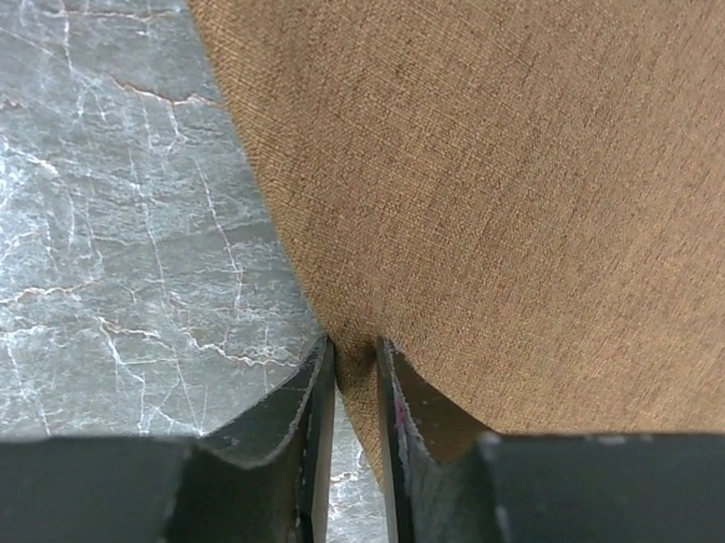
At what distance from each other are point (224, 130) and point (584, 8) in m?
0.114

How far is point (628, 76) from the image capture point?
0.525ft

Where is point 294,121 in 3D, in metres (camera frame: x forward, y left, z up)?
(0.128, 0.018, 0.039)

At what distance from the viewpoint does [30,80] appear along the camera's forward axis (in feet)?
0.362

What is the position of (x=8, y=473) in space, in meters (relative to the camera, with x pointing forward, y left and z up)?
(0.032, 0.024, -0.014)

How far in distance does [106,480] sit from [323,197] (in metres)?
0.111

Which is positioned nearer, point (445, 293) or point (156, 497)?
point (156, 497)

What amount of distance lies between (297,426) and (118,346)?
0.249 feet

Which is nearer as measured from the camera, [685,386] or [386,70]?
[386,70]

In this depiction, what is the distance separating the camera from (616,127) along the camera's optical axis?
16.4 cm

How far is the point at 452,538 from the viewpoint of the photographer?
0.045 meters

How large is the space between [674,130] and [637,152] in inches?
0.68

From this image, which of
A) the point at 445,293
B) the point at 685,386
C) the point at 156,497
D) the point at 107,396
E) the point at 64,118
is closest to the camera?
the point at 156,497

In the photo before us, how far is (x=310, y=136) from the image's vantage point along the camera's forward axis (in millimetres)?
131

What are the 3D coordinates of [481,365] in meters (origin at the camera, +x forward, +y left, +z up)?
(0.176, -0.043, -0.034)

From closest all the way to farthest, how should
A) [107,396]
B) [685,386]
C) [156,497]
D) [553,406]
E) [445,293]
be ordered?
[156,497] < [107,396] < [445,293] < [553,406] < [685,386]

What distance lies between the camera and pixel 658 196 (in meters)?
0.179

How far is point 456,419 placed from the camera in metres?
0.085

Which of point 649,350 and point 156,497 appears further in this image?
point 649,350

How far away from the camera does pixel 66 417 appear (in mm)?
133

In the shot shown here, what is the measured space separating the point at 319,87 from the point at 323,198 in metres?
0.029

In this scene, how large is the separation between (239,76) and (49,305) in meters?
0.076

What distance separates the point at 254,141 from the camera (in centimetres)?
12.5
